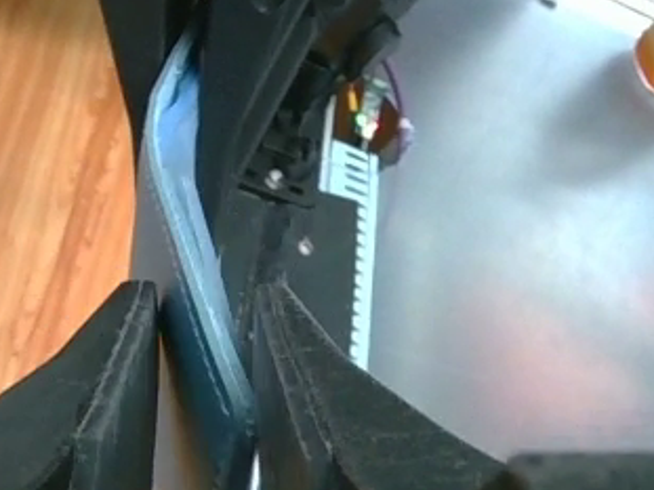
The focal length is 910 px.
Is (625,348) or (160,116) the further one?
(625,348)

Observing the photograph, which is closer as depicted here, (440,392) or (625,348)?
(440,392)

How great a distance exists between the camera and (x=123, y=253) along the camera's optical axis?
1.785 feet

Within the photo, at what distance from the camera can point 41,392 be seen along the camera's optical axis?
9.3cm

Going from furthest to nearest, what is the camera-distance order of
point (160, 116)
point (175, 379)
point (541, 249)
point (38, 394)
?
point (541, 249), point (160, 116), point (175, 379), point (38, 394)

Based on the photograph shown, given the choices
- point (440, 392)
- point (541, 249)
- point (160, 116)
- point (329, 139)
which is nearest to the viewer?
point (160, 116)

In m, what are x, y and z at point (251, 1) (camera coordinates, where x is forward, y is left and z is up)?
(0.177, 0.015, 0.048)

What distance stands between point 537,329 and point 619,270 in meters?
0.117

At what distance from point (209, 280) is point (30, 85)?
469 mm

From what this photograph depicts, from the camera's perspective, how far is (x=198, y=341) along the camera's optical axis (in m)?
0.136

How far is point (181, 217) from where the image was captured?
0.155 metres

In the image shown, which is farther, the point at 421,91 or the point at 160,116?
the point at 421,91

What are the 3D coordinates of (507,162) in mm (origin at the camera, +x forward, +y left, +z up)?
(755, -142, 67)

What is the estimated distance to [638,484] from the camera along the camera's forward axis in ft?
0.119

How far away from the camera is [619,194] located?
80.3 centimetres

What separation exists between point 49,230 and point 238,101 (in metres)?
0.369

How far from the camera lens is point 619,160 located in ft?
2.716

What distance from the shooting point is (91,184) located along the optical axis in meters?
0.555

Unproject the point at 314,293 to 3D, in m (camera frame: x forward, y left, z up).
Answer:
(0.596, 0.010, -0.030)

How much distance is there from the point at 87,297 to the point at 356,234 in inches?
7.95

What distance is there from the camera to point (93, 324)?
0.388 feet

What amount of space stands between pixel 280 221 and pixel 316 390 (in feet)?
1.681

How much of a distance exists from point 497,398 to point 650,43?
0.438m
